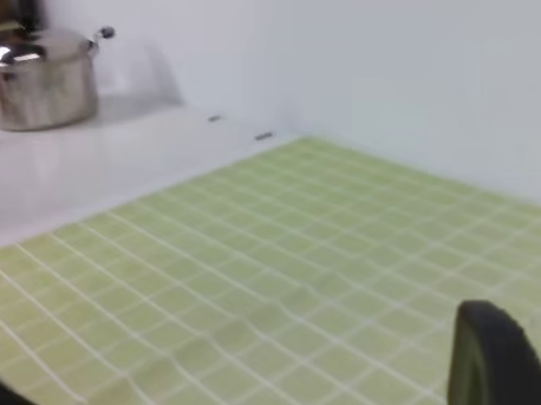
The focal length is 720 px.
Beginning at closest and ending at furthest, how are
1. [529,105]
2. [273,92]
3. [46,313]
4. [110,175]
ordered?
[46,313], [529,105], [110,175], [273,92]

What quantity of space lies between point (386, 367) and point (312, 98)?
601 millimetres

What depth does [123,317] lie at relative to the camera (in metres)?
0.676

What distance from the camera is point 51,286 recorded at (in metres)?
0.738

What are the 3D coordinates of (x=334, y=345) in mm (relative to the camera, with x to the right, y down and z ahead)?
(55, 122, 615)

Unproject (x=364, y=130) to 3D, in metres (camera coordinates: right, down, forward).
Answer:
(0.135, -0.104, 1.038)

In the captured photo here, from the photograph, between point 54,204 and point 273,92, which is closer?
point 54,204

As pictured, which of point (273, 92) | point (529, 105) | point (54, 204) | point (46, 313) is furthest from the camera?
point (273, 92)

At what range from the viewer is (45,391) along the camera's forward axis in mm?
581

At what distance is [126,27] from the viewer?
1.477 metres

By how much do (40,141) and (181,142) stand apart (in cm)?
24.5

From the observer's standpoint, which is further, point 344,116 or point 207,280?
point 344,116

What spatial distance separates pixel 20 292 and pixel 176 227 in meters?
0.198

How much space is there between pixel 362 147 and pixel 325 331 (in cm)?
46.7

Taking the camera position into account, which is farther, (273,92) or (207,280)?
(273,92)

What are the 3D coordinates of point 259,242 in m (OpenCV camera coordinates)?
(-0.013, 0.045, 0.804)

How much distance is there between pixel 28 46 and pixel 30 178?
32.2 centimetres

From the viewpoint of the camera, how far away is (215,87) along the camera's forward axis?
4.265ft

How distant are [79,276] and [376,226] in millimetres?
333

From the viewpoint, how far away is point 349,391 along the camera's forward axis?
558 millimetres

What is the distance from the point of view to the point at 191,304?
0.690 meters

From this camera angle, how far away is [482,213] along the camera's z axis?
840 millimetres

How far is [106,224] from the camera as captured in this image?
0.874 meters
